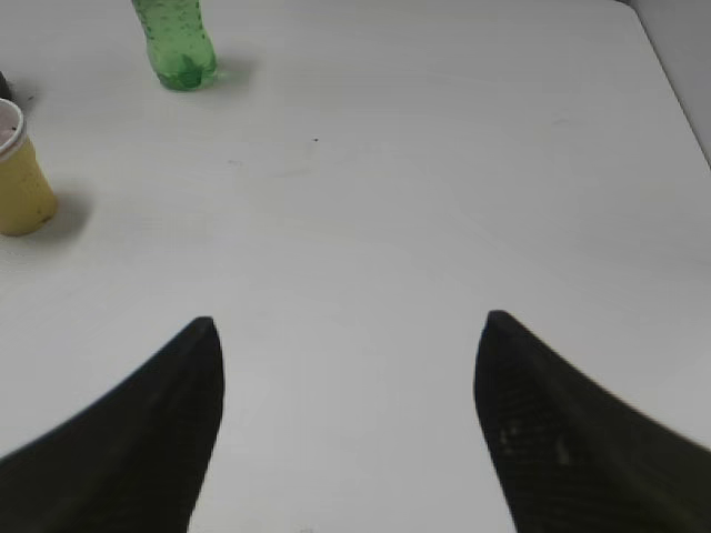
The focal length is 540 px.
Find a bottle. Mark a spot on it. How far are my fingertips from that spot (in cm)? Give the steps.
Where the fingertips would meet: pixel (352, 360), depth: about 12.1 cm
Bottle: pixel (181, 54), depth: about 49.1 cm
Forward = object depth - fingertip depth = 49.1 - 12.1 = 37.0 cm
Right of the fingertips: about -15.7 cm
Down from the fingertips: about -19.7 cm
Straight-line distance = sqrt(forward^2 + right^2 + down^2) = sqrt(37.0^2 + (-15.7)^2 + (-19.7)^2) = 44.8 cm
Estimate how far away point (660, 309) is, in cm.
37.6
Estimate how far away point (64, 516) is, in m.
0.056
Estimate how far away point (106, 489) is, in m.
0.065
